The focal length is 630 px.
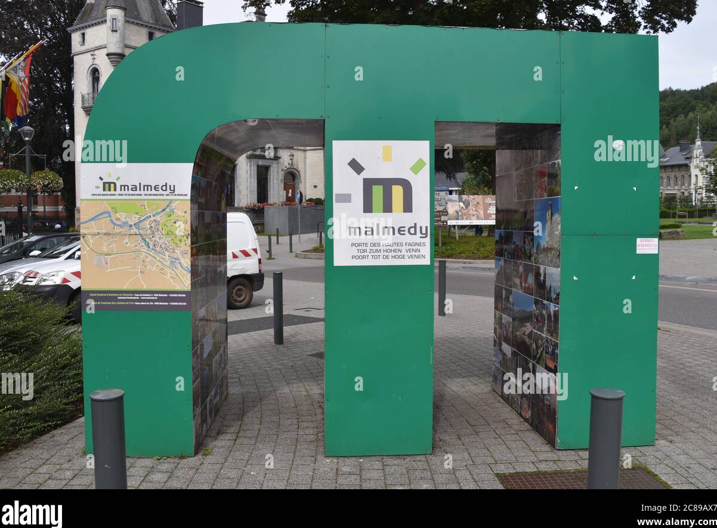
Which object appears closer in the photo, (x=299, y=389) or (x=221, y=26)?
(x=221, y=26)

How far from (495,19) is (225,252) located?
50.7 ft

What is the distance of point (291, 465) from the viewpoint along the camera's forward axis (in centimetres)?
463

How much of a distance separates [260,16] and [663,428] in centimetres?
2146

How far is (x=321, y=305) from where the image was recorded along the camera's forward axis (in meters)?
13.0

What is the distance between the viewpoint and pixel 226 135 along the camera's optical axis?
5010 millimetres

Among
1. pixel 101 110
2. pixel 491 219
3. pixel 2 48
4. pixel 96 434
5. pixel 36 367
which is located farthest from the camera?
pixel 2 48

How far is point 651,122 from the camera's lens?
16.0ft

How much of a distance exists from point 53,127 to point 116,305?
4298 cm

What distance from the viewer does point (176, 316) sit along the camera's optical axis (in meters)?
4.73

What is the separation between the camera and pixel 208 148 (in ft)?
16.3

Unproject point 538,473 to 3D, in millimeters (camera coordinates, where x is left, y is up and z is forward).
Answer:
(-1272, -1480, 4503)

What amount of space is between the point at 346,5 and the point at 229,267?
10.9 meters

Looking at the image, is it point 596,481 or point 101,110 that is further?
point 101,110

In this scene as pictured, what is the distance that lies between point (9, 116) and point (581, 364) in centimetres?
1128

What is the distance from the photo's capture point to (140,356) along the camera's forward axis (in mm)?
4746

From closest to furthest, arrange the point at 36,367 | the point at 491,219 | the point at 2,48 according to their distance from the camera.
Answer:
1. the point at 36,367
2. the point at 491,219
3. the point at 2,48

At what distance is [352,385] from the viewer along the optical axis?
188 inches

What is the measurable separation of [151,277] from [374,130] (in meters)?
1.97

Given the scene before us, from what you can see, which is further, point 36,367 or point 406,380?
point 36,367

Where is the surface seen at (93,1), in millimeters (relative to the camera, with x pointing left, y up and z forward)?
(18967, 18776, 45232)

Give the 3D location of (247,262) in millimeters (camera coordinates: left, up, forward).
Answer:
(2169, 24, 12450)

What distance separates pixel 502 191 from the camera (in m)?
6.24
